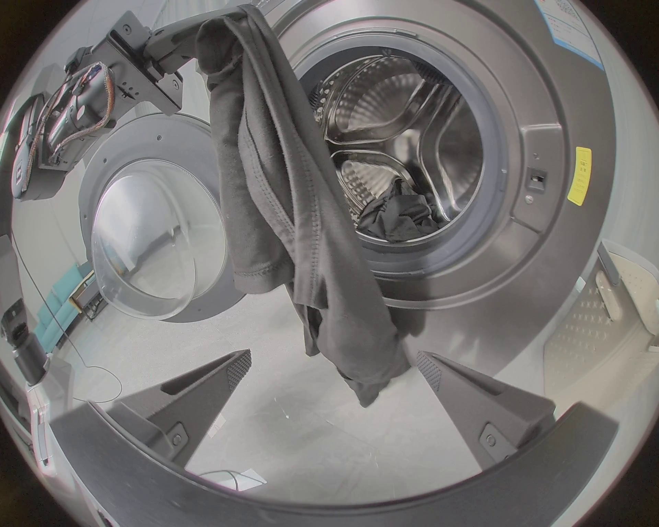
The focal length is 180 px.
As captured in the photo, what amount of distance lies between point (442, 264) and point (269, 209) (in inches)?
8.50

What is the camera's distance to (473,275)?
0.192 metres

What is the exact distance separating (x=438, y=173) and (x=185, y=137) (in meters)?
0.530

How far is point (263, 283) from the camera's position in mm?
133

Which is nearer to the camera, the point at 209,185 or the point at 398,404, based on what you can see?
the point at 209,185

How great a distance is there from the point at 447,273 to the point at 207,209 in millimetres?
398

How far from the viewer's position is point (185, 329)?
685mm

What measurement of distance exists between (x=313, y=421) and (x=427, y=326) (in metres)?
0.361

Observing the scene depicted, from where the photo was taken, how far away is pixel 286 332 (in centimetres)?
59.5

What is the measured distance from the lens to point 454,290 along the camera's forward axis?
0.722 ft

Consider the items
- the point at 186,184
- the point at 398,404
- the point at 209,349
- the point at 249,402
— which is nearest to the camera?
the point at 186,184

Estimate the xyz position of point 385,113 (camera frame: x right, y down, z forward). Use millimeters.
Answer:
(137, -373, 352)

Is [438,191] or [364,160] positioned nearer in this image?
[438,191]

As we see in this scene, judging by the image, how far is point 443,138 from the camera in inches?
12.43

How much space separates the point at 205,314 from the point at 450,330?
52.4cm

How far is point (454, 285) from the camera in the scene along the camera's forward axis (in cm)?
21.6

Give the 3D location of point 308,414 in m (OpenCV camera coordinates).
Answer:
(-0.057, 0.387, 0.368)

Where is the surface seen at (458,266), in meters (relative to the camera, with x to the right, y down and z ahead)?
(0.165, 0.004, 0.200)

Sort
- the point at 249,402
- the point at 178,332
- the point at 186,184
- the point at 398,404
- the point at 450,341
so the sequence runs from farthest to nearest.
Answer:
the point at 178,332 > the point at 249,402 > the point at 398,404 > the point at 450,341 > the point at 186,184

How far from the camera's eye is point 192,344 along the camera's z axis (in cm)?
61.1

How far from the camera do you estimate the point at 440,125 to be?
0.300 m

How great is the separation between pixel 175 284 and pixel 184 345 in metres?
0.532

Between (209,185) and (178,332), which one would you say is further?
(178,332)
